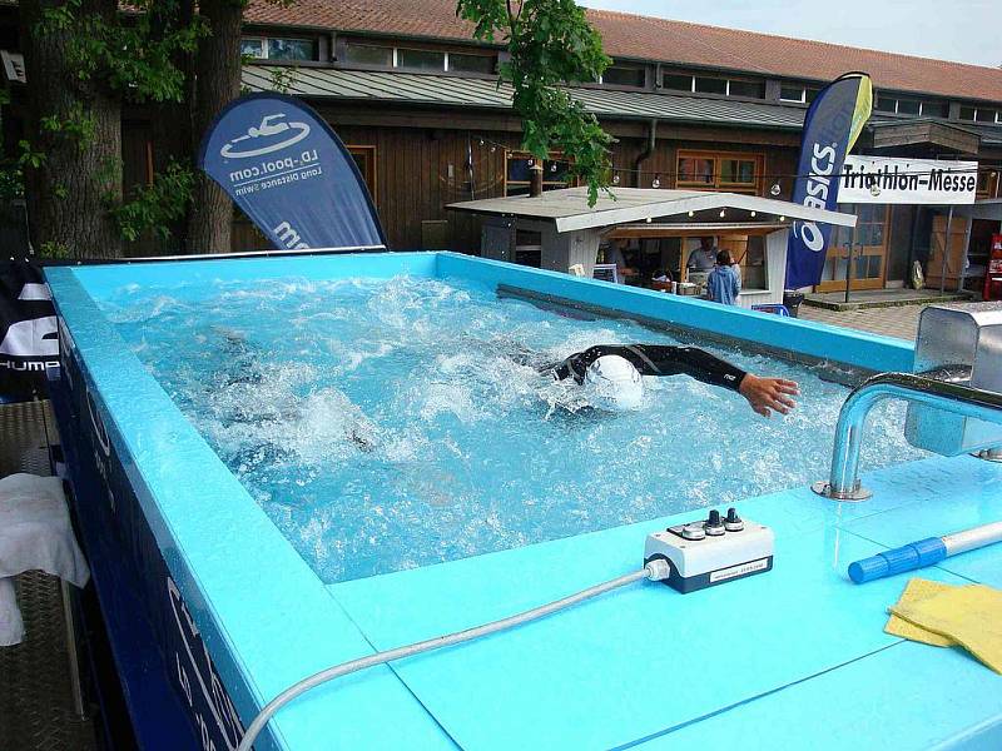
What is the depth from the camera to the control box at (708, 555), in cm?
140.2
